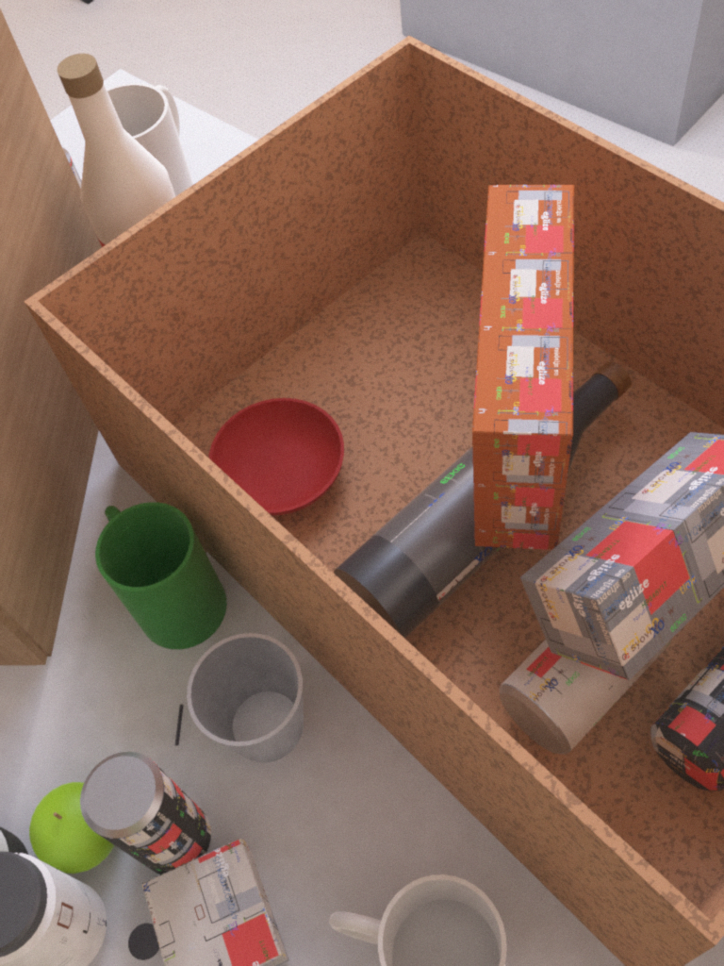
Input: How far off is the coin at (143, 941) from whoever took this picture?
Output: 68.2 cm
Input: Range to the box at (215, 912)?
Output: 66.0 cm
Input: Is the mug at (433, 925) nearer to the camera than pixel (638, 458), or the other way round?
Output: The mug at (433, 925)
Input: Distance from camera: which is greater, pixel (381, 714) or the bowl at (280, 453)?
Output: The bowl at (280, 453)
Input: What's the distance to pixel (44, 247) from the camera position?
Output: 81.7 cm
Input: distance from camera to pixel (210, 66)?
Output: 255.8 cm
